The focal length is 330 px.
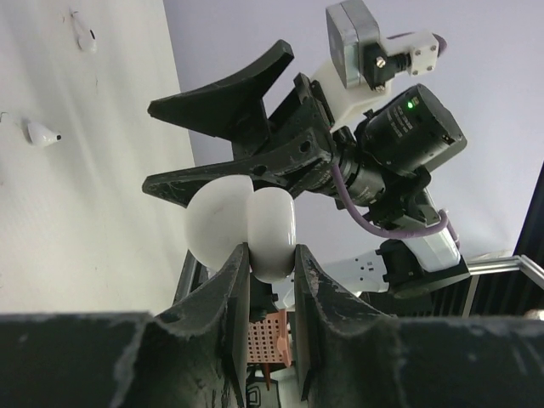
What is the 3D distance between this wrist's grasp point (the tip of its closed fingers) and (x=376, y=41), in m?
0.14

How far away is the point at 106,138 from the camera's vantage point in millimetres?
322

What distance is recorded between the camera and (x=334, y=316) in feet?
0.23

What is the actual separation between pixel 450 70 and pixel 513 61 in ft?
0.50

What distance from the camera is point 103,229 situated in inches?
11.78

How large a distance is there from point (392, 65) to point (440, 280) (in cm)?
40.9

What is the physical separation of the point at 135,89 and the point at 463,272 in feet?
1.74

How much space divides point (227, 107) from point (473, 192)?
0.87 meters

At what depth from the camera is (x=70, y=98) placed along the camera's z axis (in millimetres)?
265

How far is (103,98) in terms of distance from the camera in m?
0.32

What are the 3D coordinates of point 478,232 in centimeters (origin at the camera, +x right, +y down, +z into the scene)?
(60.0, 8.7, 98.2)

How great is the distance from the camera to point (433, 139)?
24.7 cm

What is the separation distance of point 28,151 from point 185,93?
0.12 m

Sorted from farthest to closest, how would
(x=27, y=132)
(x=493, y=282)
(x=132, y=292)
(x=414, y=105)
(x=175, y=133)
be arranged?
(x=493, y=282)
(x=175, y=133)
(x=132, y=292)
(x=414, y=105)
(x=27, y=132)

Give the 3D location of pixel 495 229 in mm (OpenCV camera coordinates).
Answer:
(651, 80, 982)

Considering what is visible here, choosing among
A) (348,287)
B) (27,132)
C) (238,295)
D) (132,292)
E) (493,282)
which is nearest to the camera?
(238,295)

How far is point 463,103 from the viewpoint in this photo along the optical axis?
79.4cm

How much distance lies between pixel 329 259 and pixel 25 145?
83.7 cm

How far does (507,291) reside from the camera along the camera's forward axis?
2469mm

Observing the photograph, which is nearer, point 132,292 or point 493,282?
point 132,292

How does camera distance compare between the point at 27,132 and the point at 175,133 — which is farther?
the point at 175,133

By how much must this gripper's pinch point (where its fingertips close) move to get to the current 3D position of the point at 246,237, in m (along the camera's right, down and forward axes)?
(-0.013, -0.003, 0.009)

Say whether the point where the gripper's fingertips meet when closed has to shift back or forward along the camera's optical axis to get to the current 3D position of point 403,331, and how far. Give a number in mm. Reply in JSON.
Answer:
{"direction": "back", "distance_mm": 116}

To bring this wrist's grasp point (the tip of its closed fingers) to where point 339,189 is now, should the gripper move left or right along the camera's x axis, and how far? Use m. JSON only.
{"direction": "right", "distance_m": 0.049}

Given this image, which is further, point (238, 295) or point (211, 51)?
point (211, 51)

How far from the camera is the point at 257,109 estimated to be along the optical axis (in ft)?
0.93

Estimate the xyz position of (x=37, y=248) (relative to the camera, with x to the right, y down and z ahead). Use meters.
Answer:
(-0.154, 0.029, 0.211)
